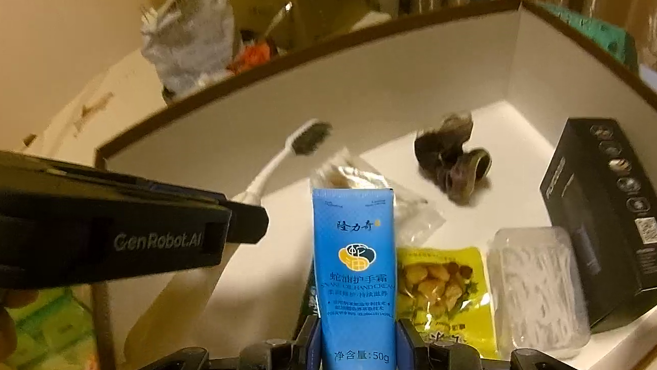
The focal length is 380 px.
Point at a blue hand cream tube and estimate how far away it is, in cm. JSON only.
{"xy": [354, 240], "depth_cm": 15.1}
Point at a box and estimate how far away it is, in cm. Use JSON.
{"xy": [596, 190], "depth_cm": 19.2}
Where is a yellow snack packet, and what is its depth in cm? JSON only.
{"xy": [445, 296], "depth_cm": 22.9}
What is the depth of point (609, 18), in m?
0.90
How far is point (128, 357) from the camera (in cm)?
14.7
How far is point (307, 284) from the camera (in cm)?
25.9
